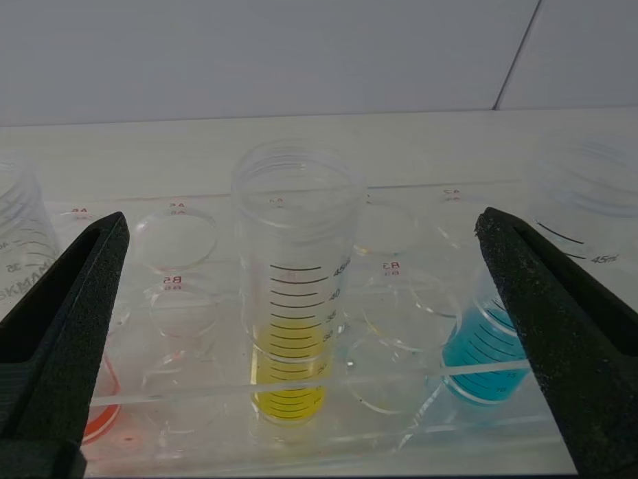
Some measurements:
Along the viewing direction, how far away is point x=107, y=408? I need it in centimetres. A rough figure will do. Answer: 17 cm
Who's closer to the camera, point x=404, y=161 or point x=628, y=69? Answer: point x=404, y=161
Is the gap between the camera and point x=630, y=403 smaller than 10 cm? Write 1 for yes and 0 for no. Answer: 1
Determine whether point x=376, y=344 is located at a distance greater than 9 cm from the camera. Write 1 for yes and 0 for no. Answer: 1
